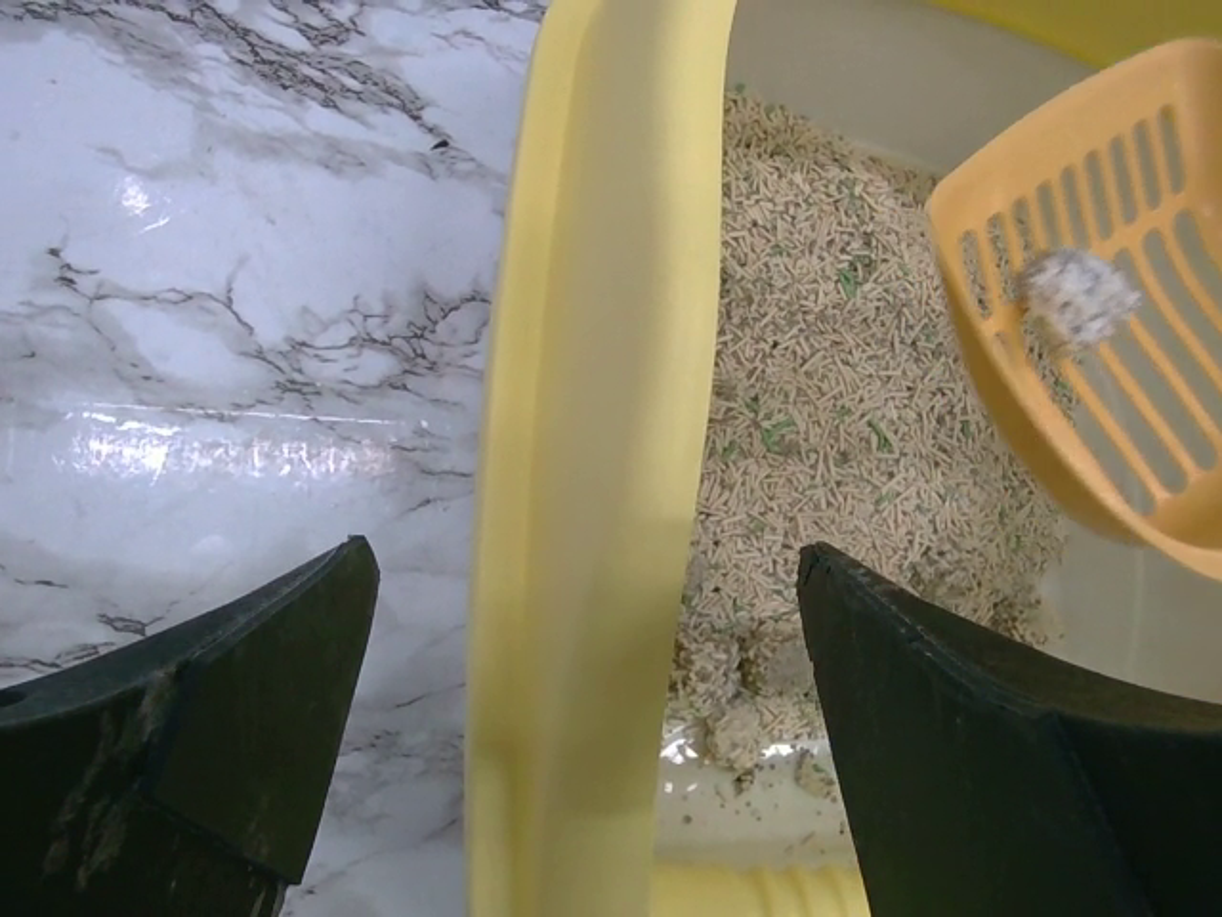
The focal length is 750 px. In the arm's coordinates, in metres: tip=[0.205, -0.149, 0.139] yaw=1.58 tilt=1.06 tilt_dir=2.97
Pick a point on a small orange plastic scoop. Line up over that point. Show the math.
Small orange plastic scoop: pixel (1110, 172)
Where the gripper would land: (564, 564)
Gap right in the picture ≈ 0.127 m
Gap up in the picture ≈ 0.094 m
Picture right, in the arm's axes = (cos(yaw), sin(yaw)) = (cos(1.58), sin(1.58)) = (-0.009, 1.000)
Picture up, in the arm's axes = (-sin(yaw), cos(yaw)) = (-1.000, -0.009)
Move = gap right × picture right + gap up × picture up = 0.127 × (-0.009, 1.000) + 0.094 × (-1.000, -0.009) = (-0.095, 0.126) m
Target = tip + move = (0.205, -0.149) + (-0.095, 0.126) = (0.110, -0.023) m
Distance to move = √((-0.095)² + 0.126²) = 0.158 m
Lined up before moving (within 0.02 m)? 0.158 ≥ 0.02, so no
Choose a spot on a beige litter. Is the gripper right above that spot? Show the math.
Beige litter: pixel (854, 440)
Where the gripper would land: (564, 564)
Gap right in the picture ≈ 0.142 m
Gap up in the picture ≈ 0.053 m
Picture right, in the arm's axes = (cos(yaw), sin(yaw)) = (cos(1.58), sin(1.58)) = (-0.009, 1.000)
Picture up, in the arm's axes = (-sin(yaw), cos(yaw)) = (-1.000, -0.009)
Move = gap right × picture right + gap up × picture up = 0.142 × (-0.009, 1.000) + 0.053 × (-1.000, -0.009) = (-0.054, 0.142) m
Target = tip + move = (0.205, -0.149) + (-0.054, 0.142) = (0.151, -0.007) m
Distance to move = √((-0.054)² + 0.142²) = 0.152 m
Lined up (within 0.02 m)? 0.152 ≥ 0.02, so no
